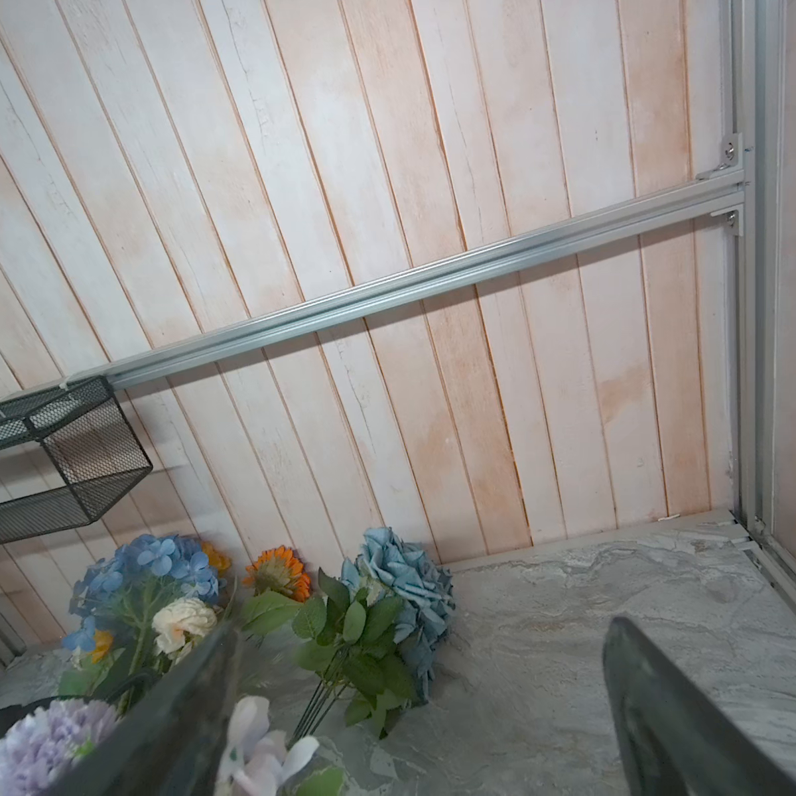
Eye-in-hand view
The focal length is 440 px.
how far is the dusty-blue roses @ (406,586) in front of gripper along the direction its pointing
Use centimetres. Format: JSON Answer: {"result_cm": 28.4}
